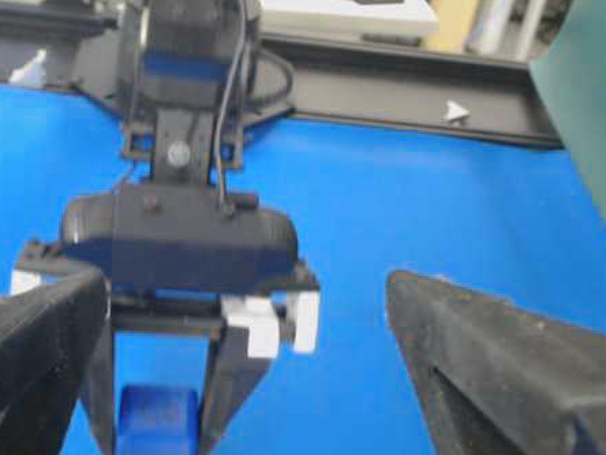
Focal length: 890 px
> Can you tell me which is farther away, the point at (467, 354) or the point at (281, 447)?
The point at (281, 447)
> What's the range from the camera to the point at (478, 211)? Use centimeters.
75.0 cm
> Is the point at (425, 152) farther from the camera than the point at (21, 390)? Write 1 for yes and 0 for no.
1
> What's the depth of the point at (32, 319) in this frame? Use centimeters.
11.8 cm
